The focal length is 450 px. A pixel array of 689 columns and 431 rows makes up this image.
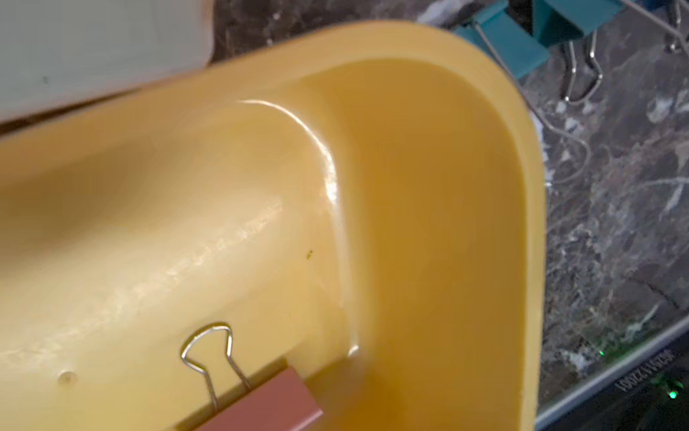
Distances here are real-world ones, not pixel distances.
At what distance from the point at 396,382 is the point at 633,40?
0.17 metres

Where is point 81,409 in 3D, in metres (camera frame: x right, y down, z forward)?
(-0.085, 0.059, 0.131)

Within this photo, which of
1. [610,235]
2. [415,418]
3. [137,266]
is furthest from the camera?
[610,235]

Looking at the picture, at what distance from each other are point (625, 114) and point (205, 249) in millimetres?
198

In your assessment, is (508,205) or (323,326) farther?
(323,326)

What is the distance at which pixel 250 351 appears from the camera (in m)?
0.16

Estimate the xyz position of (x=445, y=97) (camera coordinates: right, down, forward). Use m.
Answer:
(0.018, -0.022, 0.097)

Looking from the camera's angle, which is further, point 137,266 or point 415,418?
point 415,418

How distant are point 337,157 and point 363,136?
0.02m

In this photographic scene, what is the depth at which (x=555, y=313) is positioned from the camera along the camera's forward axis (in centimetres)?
26.8

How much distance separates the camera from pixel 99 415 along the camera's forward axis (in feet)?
0.44

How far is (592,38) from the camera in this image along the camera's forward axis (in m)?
0.21

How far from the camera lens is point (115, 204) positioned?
11.8 centimetres

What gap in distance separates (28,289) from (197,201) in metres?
0.06

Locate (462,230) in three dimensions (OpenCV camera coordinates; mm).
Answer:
(26, 3, 123)

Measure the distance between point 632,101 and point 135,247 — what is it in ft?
0.73

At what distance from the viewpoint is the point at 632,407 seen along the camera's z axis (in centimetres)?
32.0

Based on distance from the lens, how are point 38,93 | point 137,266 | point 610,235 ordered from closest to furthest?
point 38,93, point 137,266, point 610,235

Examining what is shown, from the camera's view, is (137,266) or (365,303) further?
(365,303)

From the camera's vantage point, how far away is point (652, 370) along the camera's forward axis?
33.0cm

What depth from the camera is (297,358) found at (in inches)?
6.92

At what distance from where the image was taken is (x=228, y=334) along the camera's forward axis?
15.4 centimetres

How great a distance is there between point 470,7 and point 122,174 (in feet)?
0.43
